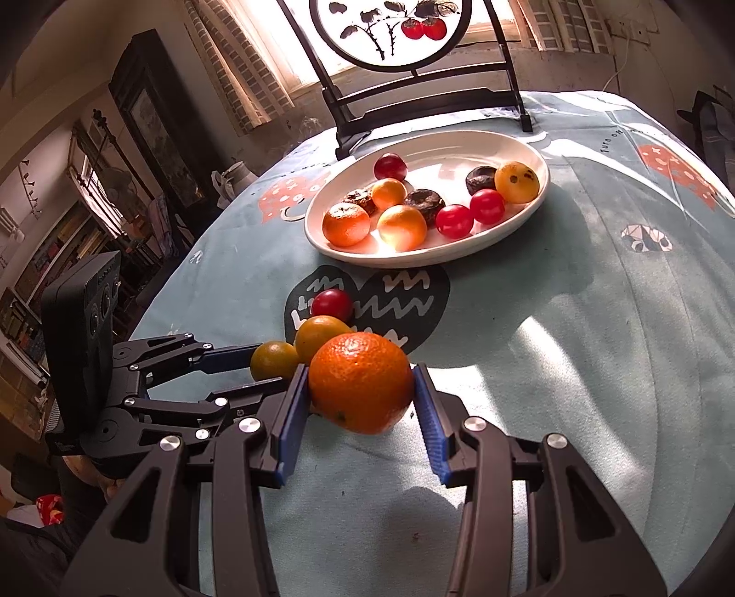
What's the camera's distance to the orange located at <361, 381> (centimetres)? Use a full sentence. Along the camera's viewing axis, the orange located at <361, 381> is 10.0 cm out.
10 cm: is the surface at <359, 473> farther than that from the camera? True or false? True.
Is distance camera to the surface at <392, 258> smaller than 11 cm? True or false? False.
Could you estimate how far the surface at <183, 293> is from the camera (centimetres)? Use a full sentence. In this image, the depth of the surface at <183, 293> is roughly 38.6 cm.
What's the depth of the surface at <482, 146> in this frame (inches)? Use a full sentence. In this image, the depth of the surface at <482, 146> is roughly 11.5 in.
